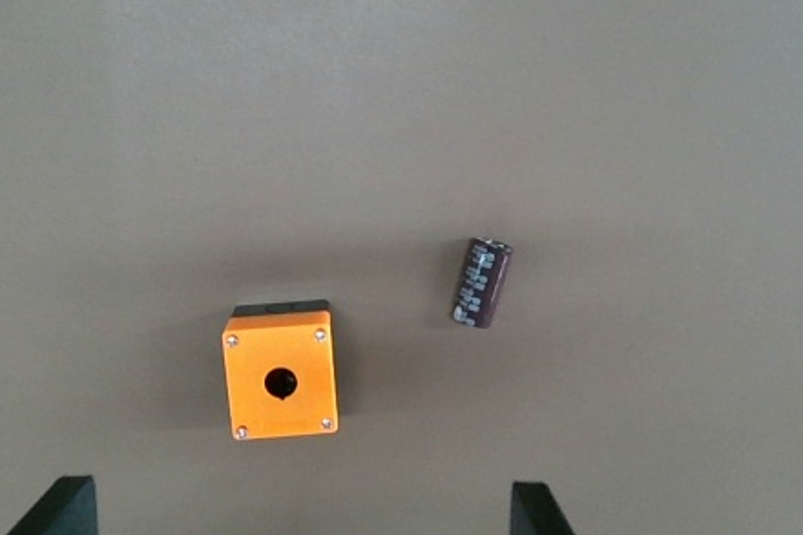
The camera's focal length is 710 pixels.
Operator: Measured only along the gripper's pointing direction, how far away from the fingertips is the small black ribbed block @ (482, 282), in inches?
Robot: 13.5 in in the pointing direction.
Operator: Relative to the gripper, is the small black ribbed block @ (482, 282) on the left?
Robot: No.
